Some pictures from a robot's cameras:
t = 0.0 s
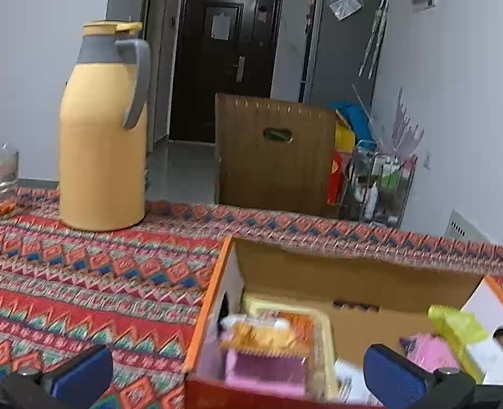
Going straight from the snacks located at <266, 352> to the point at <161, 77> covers 434.2 centimeters.
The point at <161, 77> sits 419.6 centimeters from the camera.
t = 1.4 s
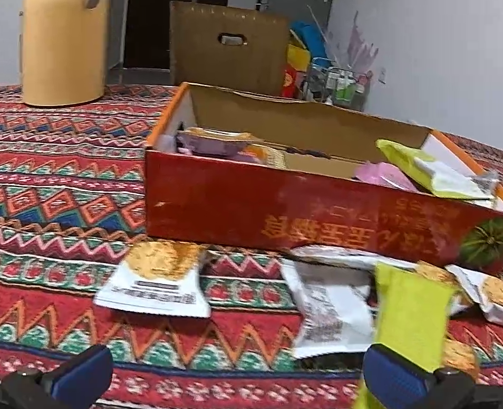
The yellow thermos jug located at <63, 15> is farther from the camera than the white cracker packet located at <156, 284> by 25.6 centimeters.
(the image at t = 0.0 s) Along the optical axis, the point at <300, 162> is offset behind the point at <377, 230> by 54.2 centimeters.
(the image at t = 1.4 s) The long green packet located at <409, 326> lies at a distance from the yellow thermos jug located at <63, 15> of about 57.3 centimeters.
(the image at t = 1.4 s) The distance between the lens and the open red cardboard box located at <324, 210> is 27.6 centimeters.
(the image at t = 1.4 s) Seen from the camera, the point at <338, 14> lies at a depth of 264.9 centimeters.
